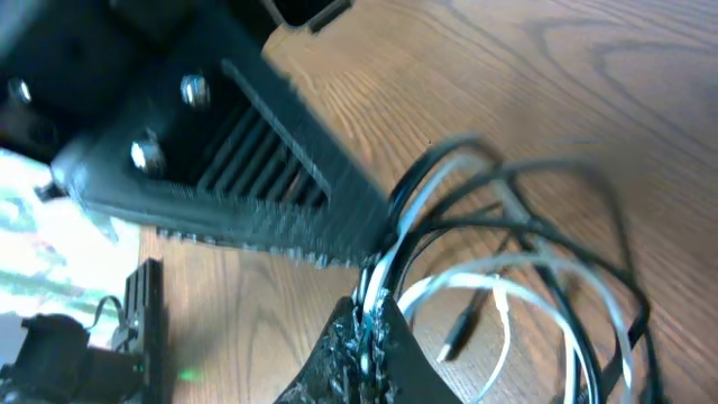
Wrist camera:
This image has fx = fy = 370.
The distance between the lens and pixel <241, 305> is 0.46 meters.
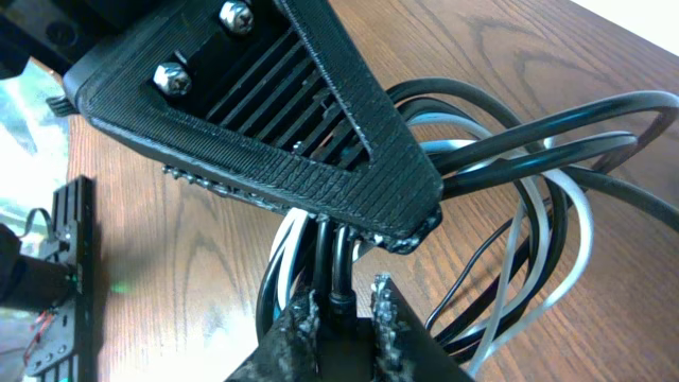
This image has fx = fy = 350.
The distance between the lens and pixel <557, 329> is 0.28 meters.
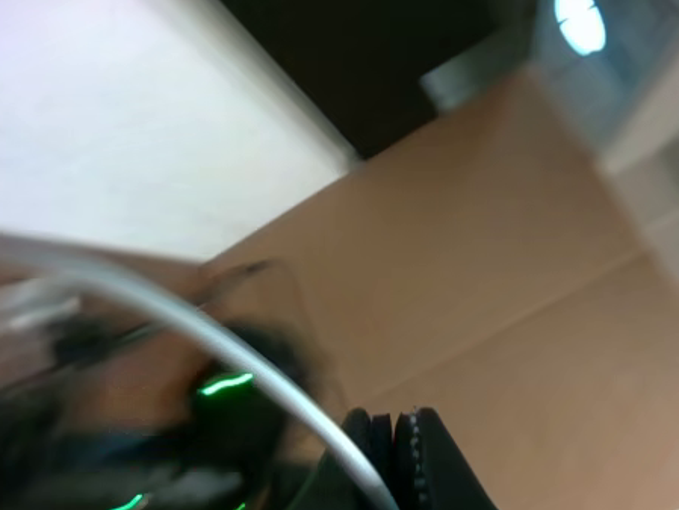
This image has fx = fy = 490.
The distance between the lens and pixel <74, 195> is 0.65 meters.
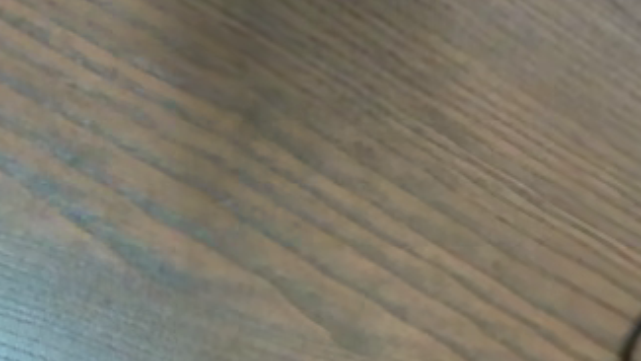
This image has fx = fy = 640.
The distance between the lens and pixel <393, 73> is 0.27 meters.
